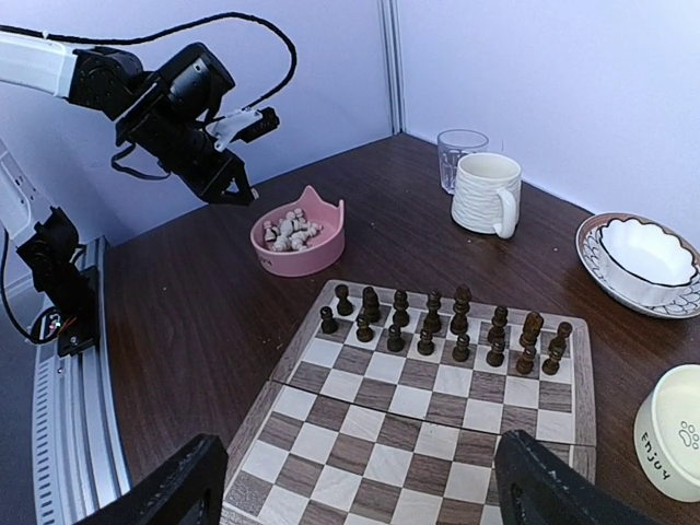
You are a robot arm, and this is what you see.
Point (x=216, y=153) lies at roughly 41.1 centimetres from the camera.
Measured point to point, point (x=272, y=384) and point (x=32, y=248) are 36.0 centimetres apart.
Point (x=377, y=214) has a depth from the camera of 56.8 centimetres.
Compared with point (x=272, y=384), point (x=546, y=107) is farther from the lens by 22.2 centimetres.
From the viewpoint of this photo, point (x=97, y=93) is 28.2 centimetres away.
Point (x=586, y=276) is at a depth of 41.1 centimetres.
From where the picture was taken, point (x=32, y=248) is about 34.6 centimetres away.
